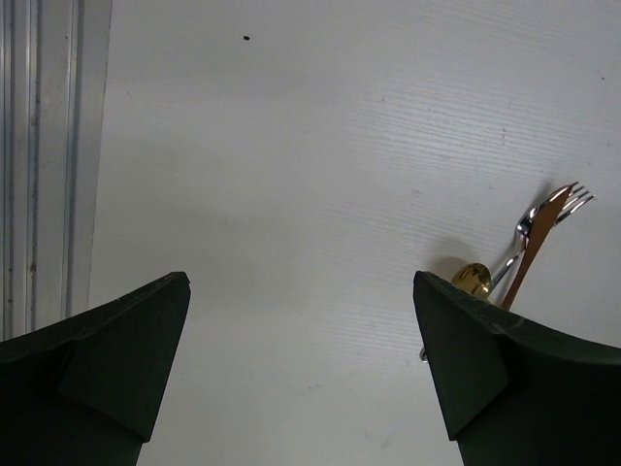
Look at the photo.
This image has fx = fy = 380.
Would you need to slide right to line up with the silver fork located at [525, 228]? Write 1 for yes and 0 for no.
Answer:
1
Is the gold spoon bowl located at [473, 279] less than 30 cm from where the fingers end? Write 1 for yes and 0 for no.
Answer:
1
